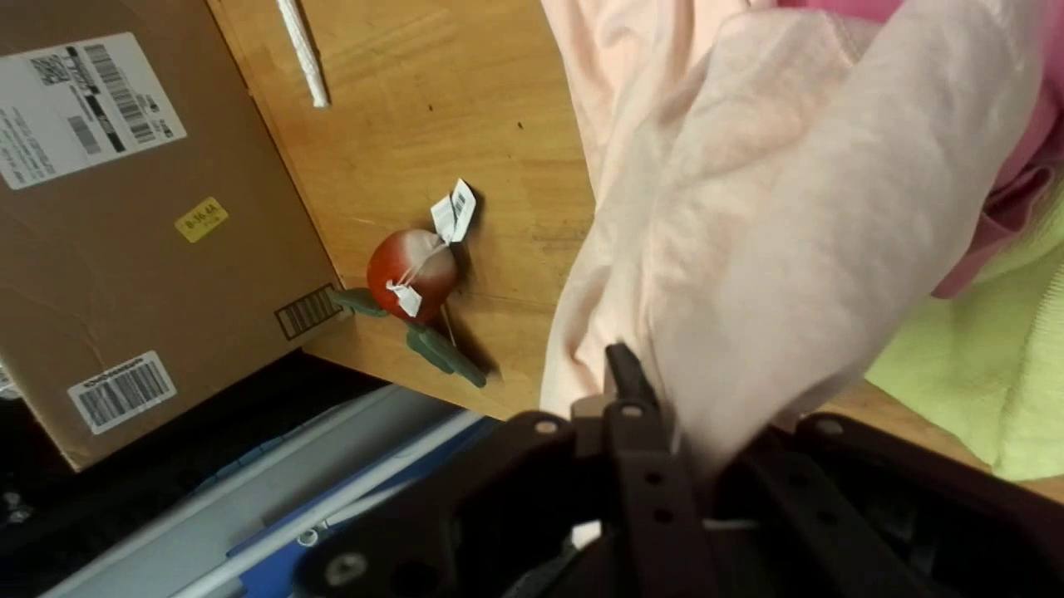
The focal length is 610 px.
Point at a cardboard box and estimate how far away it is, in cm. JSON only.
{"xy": [168, 271], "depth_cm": 60.4}
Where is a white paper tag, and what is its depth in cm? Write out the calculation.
Position in the image: (86, 109)
Edges: (61, 46), (96, 164)
Apparent span = √((96 − 61)² + (164 − 46)²) = 123 px
Physical span ≈ 10.5 cm
Depth = focal length × physical span ÷ apparent span = 610 × 10.5 ÷ 123 = 52.1 cm
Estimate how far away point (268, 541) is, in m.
1.022
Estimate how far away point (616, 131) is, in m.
0.324
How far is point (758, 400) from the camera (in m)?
0.126
